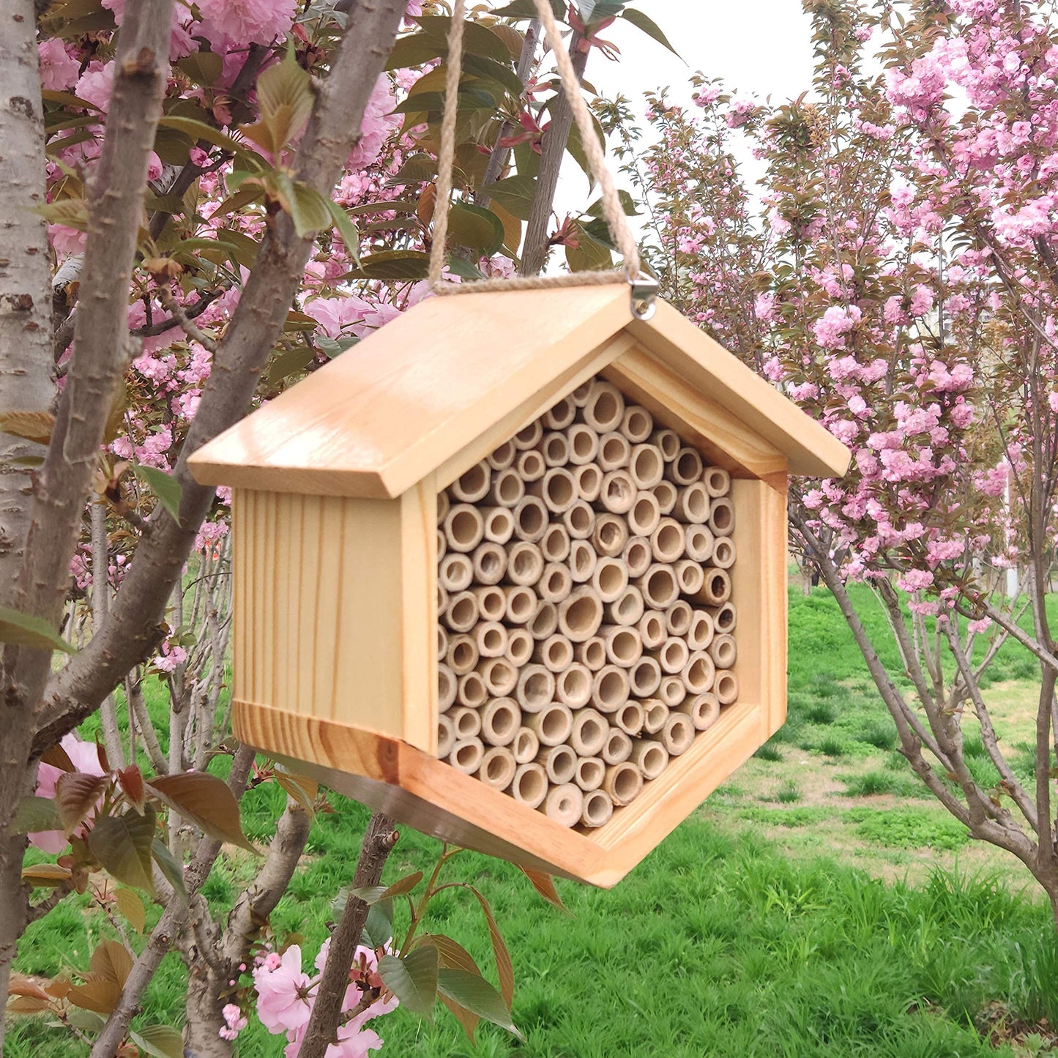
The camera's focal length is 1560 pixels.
The hexagon bee house at pixel (518,570) has a width of 18.6 centimeters.
The span of the bundle of bamboo tubes along its longest direction is 13.9 centimeters.
As far as I can tell, the hexagon bee house at pixel (518,570) is 48.3 centimeters from the camera.
